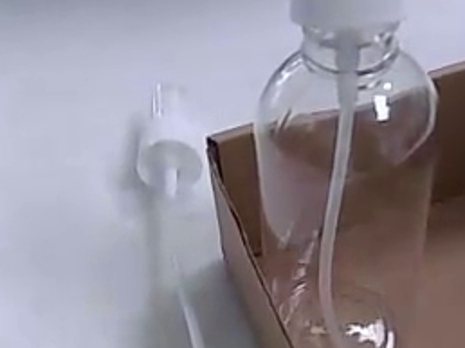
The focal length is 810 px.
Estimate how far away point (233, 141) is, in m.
0.231
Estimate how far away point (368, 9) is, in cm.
15.4
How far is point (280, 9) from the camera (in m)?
0.361
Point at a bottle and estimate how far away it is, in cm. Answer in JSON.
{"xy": [345, 123], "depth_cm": 16.8}
